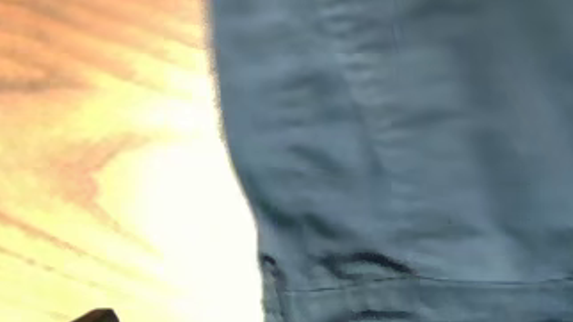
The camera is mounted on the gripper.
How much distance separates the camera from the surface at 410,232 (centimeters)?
20.9 cm or so.
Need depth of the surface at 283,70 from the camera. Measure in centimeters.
It's about 20.3 cm away.
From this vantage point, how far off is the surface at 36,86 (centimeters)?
It's about 23.9 cm away.
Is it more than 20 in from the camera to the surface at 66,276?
no
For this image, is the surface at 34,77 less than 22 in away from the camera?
yes
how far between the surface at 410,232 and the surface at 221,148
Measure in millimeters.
Best guess: 77 mm.
